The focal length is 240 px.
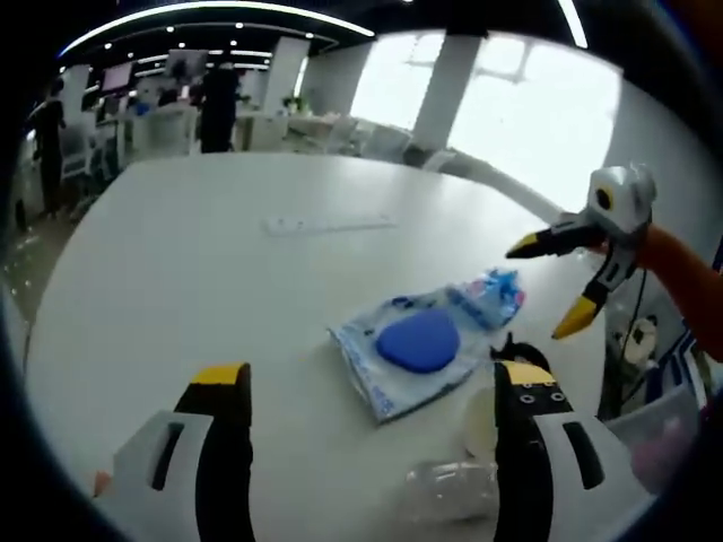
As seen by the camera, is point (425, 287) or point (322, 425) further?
point (425, 287)

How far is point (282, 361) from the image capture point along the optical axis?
0.203 m

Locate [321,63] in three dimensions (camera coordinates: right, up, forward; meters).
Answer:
(-1.195, 4.867, 4.175)

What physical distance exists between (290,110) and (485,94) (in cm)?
242.5

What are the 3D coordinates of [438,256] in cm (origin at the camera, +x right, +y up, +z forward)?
(13.4, 1.6, 46.1)

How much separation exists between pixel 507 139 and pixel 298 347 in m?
2.756

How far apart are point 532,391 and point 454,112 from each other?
3171 millimetres

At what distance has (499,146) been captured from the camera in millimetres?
2107

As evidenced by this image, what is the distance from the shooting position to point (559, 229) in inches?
8.57

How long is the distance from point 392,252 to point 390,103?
3.778 metres

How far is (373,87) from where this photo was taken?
3.366 meters

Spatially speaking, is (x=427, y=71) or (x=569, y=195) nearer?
(x=569, y=195)

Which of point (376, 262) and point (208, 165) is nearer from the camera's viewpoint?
point (376, 262)

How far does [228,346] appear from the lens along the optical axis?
0.194 meters

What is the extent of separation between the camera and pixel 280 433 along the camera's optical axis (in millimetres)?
148

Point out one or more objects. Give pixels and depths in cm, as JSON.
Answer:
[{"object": "blue-and-white packet", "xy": [491, 297], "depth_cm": 33.8}]

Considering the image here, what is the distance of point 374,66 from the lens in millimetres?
3221

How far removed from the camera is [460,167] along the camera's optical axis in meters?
2.532
